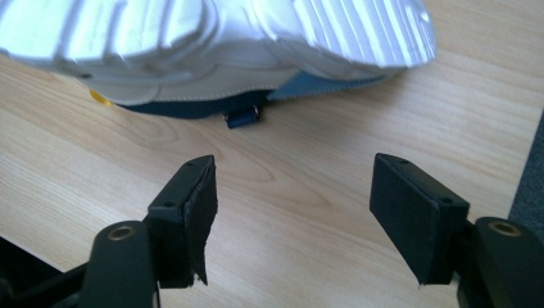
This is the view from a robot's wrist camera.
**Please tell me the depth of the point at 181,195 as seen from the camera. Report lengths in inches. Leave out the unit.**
2.9

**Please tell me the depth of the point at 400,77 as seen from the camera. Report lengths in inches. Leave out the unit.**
7.6

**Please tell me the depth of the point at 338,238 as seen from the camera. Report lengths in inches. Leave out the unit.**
7.0

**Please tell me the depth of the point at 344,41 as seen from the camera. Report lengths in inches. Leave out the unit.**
4.9

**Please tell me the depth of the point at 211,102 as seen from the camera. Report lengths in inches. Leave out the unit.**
6.1

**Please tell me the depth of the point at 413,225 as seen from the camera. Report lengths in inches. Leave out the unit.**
3.1

